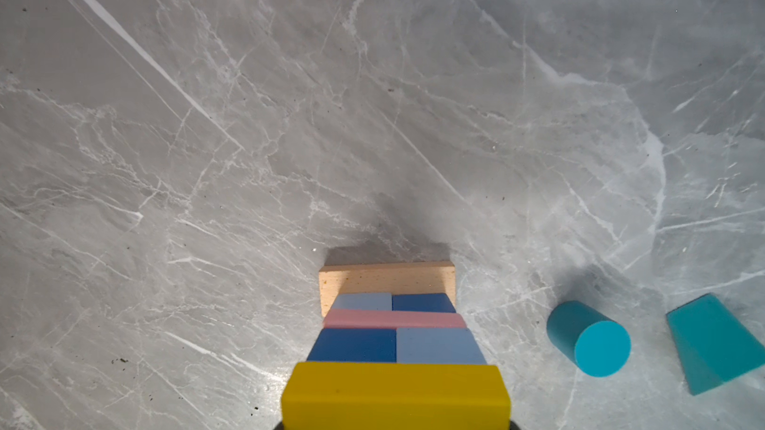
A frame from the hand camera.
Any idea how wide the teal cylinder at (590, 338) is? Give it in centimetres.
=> 2.8 centimetres
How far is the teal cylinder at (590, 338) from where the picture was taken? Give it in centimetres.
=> 16.4 centimetres
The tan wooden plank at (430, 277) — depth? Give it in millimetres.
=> 173 millimetres
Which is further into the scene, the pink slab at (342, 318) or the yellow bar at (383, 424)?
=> The pink slab
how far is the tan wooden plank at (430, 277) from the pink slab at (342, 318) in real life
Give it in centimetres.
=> 5.8 centimetres
